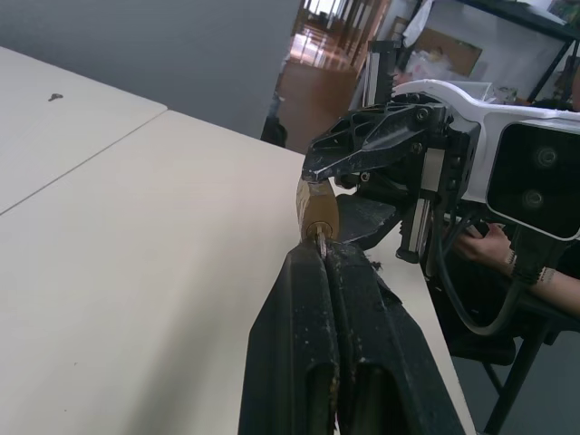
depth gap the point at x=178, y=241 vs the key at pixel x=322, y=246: 211 mm
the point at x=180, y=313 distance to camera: 246 mm
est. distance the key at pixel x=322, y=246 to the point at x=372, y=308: 28 mm
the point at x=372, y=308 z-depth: 63 mm
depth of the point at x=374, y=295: 64 mm
